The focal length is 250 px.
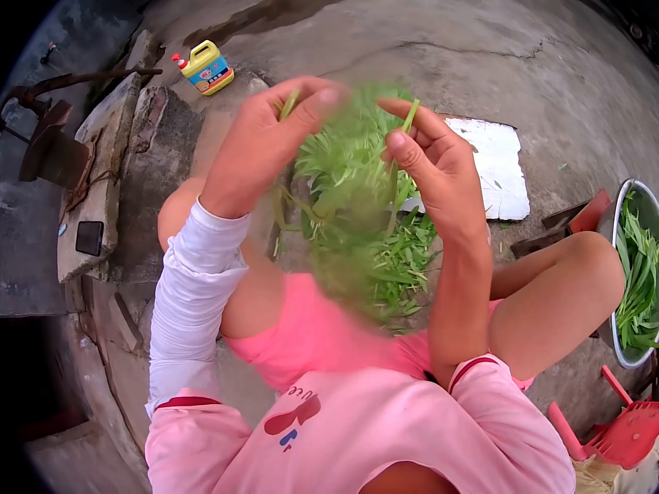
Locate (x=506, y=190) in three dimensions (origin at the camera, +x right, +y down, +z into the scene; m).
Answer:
(0.504, -0.165, 0.582)

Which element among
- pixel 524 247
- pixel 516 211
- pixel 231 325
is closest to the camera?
pixel 231 325

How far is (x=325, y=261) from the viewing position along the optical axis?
67.7 centimetres

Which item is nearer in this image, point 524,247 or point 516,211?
point 524,247

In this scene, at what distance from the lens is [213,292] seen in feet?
0.67

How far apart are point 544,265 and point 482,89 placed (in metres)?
0.74

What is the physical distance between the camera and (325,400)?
23.4 cm

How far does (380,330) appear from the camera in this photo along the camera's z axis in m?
0.63

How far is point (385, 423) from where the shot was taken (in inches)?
7.60

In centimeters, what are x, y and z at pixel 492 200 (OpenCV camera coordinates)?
(45.0, -13.3, 58.9)

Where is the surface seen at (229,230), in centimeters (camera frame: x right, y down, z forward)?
(-7.9, -1.3, 18.7)

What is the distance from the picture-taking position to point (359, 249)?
0.65 meters

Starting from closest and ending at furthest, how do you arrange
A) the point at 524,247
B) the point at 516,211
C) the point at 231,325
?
the point at 231,325
the point at 524,247
the point at 516,211

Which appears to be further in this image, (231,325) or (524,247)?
(524,247)

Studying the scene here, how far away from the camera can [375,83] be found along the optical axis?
0.60m

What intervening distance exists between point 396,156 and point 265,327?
10.04 inches

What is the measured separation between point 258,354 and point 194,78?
33.46 inches

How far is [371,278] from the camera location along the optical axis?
63.2cm

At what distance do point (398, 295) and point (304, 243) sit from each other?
0.29 m

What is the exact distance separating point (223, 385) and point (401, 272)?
62.4 centimetres

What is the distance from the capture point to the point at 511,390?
0.19m

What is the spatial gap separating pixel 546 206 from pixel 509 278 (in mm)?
524
